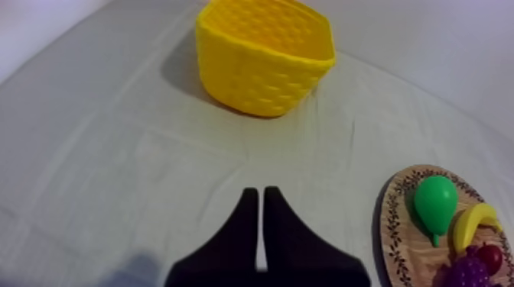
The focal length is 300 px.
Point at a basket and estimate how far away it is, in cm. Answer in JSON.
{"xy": [265, 54], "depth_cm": 34.0}
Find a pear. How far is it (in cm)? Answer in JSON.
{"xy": [435, 203], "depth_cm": 35.2}
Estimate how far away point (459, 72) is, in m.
0.633
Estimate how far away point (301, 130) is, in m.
0.454
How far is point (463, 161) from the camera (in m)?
0.525
